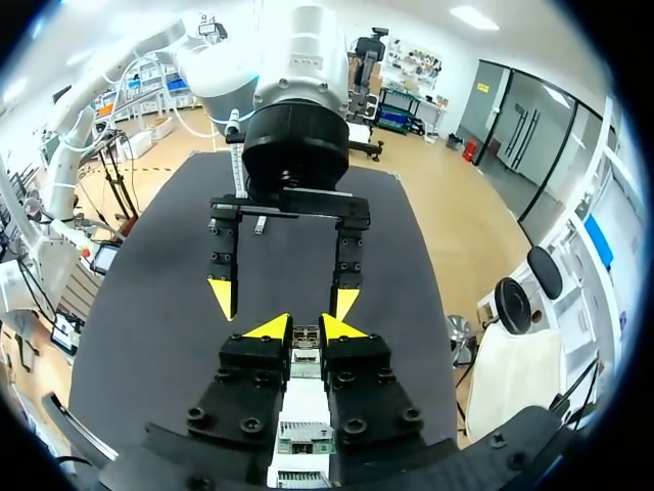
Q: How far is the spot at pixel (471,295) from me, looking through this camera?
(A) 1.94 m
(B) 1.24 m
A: (B) 1.24 m
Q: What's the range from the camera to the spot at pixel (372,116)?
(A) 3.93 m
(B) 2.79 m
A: (B) 2.79 m
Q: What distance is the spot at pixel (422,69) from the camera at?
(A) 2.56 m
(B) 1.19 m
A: (A) 2.56 m
